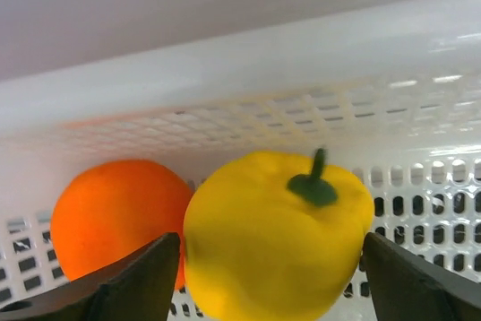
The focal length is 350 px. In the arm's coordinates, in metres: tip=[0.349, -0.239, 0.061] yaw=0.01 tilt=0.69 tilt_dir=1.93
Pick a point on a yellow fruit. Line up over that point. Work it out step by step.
Yellow fruit: at (272, 239)
Where the gripper would land: (270, 243)
Error right in the image ≈ 0.006 m
Error up in the image ≈ 0.009 m
Image right, in the arm's axes = (cos(yaw), sin(yaw)) = (cos(0.01), sin(0.01)) = (1.000, 0.010)
Image up, in the arm's axes = (-sin(yaw), cos(yaw)) = (-0.010, 1.000)
Move = error right × image right + error up × image up = 0.006 × (1.000, 0.010) + 0.009 × (-0.010, 1.000) = (0.006, 0.009) m
Target = tip + move = (0.349, -0.239) + (0.006, 0.009) = (0.355, -0.230) m
Length of the move = √(0.006² + 0.009²) = 0.011 m
Lined up before moving (within 0.02 m)? 0.011 < 0.02, so yes
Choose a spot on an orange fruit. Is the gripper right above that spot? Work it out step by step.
Orange fruit: at (115, 216)
Where the gripper would land: (270, 243)
Error right in the image ≈ -0.069 m
Error up in the image ≈ 0.011 m
Image right, in the arm's axes = (cos(yaw), sin(yaw)) = (cos(0.01), sin(0.01)) = (1.000, 0.010)
Image up, in the arm's axes = (-sin(yaw), cos(yaw)) = (-0.010, 1.000)
Move = error right × image right + error up × image up = -0.069 × (1.000, 0.010) + 0.011 × (-0.010, 1.000) = (-0.069, 0.010) m
Target = tip + move = (0.349, -0.239) + (-0.069, 0.010) = (0.280, -0.229) m
Length of the move = √((-0.069)² + 0.010²) = 0.070 m
Lined up (within 0.02 m)? 0.070 ≥ 0.02, so no
